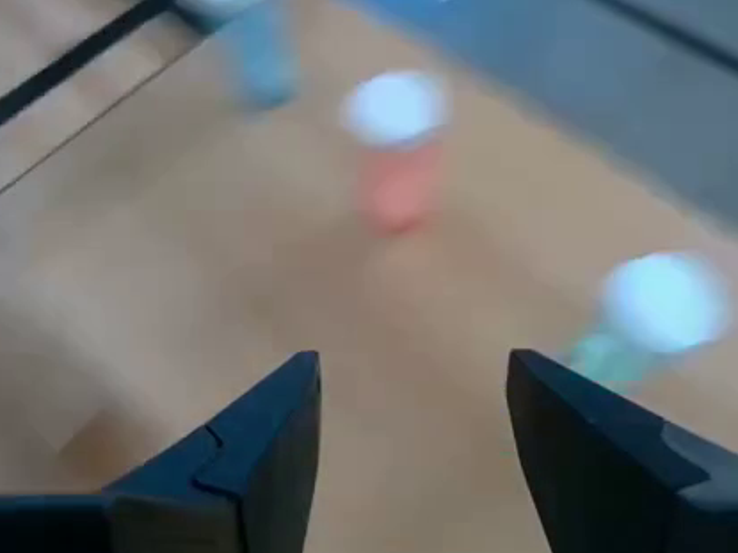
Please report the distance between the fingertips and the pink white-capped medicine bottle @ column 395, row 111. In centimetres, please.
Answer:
9.4
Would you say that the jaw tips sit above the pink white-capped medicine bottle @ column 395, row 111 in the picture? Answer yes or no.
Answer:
no
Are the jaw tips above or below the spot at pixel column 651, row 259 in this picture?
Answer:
below
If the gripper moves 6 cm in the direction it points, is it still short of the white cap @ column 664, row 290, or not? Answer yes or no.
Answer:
no
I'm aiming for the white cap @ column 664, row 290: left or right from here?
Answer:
right
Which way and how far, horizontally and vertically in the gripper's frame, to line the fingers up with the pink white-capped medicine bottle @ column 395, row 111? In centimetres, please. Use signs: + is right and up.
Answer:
(-0.3, 4.1)
